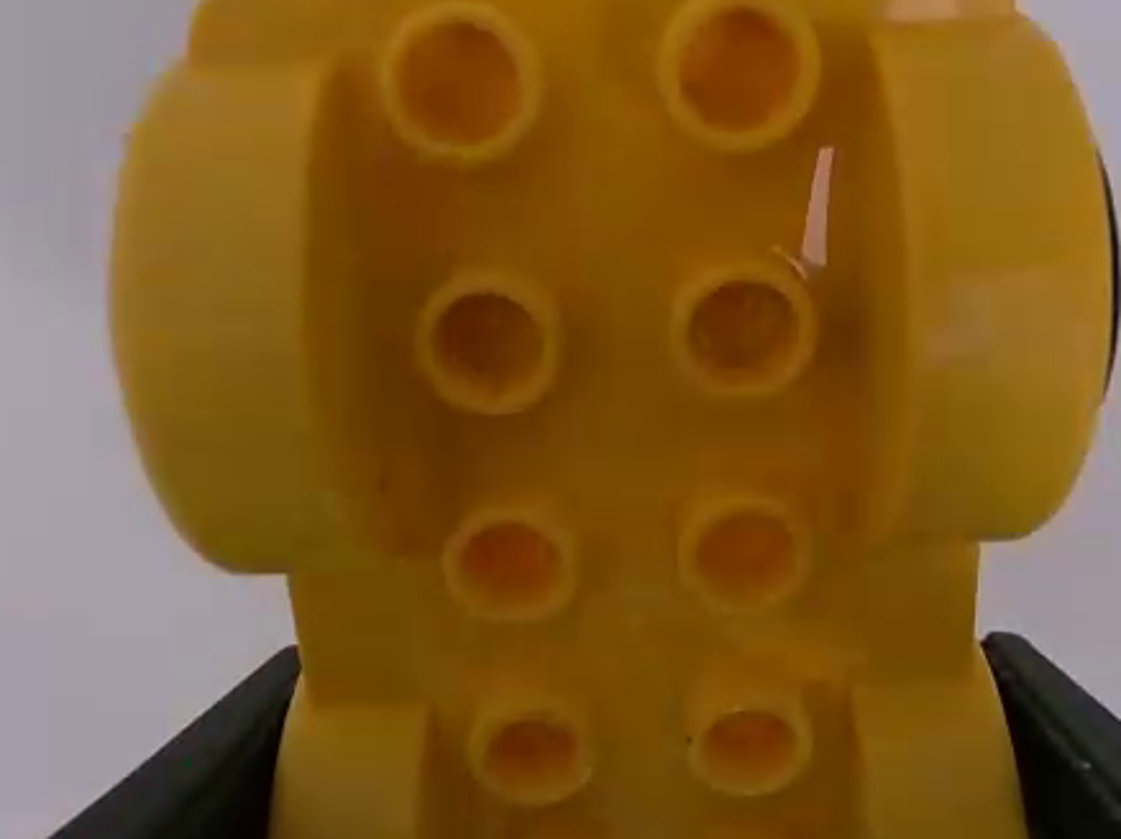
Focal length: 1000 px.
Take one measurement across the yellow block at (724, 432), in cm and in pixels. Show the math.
Actual size ≈ 5.7 cm
Edge pixels: (134, 432), (1091, 432)
Size in pixels = 1091 - 134 = 957 px
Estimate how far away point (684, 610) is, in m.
0.07
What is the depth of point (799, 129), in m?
0.06
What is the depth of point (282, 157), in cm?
5.8
